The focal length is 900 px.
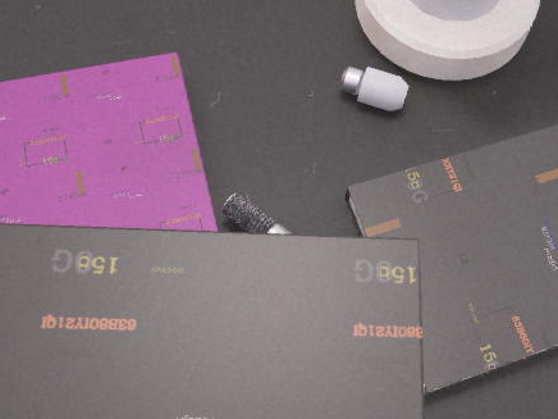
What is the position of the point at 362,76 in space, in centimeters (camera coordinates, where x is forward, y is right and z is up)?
(58.4, 5.5, 8.7)

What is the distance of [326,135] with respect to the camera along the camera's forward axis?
1.927 ft

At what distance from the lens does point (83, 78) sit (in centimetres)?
57.0

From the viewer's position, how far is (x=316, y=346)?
0.22 meters

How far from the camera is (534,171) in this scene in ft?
1.83

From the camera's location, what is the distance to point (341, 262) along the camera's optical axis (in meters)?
0.22

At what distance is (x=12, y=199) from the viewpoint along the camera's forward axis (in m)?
0.54

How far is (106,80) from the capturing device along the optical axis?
1.871 ft

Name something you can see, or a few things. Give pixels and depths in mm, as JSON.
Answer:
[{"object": "plug", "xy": [375, 87], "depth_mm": 576}, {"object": "book", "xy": [533, 244], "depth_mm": 539}]

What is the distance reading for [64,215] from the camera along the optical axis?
53.4 centimetres

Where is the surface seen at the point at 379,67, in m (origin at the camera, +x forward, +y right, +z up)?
(0.609, 0.069, 0.097)
